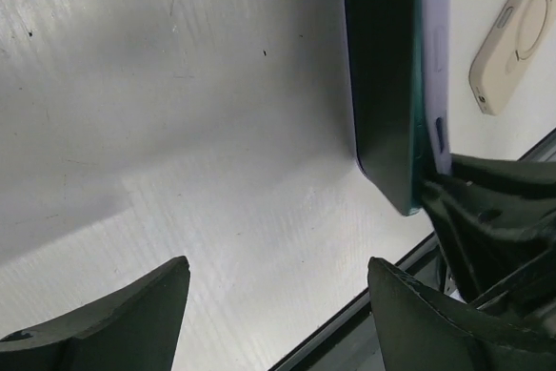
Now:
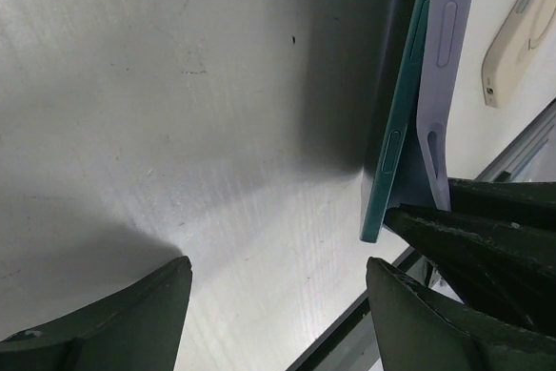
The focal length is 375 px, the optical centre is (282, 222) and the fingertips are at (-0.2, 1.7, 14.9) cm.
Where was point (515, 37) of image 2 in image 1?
[498, 49]
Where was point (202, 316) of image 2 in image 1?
[200, 280]
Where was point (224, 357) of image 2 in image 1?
[224, 324]
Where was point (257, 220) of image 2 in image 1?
[248, 202]
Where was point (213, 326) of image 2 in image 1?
[212, 291]
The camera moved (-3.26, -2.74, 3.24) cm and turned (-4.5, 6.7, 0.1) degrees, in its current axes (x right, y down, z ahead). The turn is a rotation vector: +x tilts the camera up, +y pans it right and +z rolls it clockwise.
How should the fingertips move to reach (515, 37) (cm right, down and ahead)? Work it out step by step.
In image 1: (498, 49)
Lens distortion: small
Corrected for the turn = (498, 49) rotated by (4.5, -6.7, -0.1) degrees = (450, 23)
Shift in x = 450 - 515 = -65 px
Pixels from centre = 450 - 282 = 168 px
Depth = (focal length × move right - pixels from centre × move ahead) / shift = (375 × (-3.26) - 168 × 3.24) / (-65) = (-1222.5 - 544.32) / (-65) = -1766.82 / (-65) = 27.2 cm
Right of the camera ≈ 17.2 cm
Down from the camera ≈ -13.5 cm
Offset = (right, down, depth) - fingertips = (17.2, -13.5, 27.2) - (-0.2, 1.7, 14.9) = (17.4, -15.2, 12.3) cm
Between the fingers? no
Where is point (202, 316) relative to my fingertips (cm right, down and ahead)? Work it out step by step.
In image 1: (200, 280)
Lens distortion: small
Corrected for the turn = (200, 280) rotated by (4.5, -6.7, -0.1) degrees = (154, 252)
Shift in y = 252 - 316 = -64 px
Pixels from centre = 252 - 222 = 30 px
Depth = (focal length × move down - pixels from centre × move ahead) / shift = (375 × (-2.74) - 30 × 3.24) / (-64) = (-1027.5 - 97.2) / (-64) = -1124.7 / (-64) = 17.6 cm
Right of the camera = (x - centre x) × depth / focal length = (202 - 282) × 17.6 / 375 = -3.8 cm
Down from the camera = (y - centre y) × depth / focal length = (316 - 222) × 17.6 / 375 = 4.4 cm
Offset = (right, down, depth) - fingertips = (-3.8, 4.4, 17.6) - (-0.2, 1.7, 14.9) = (-3.6, 2.7, 2.7) cm
Between the fingers? no
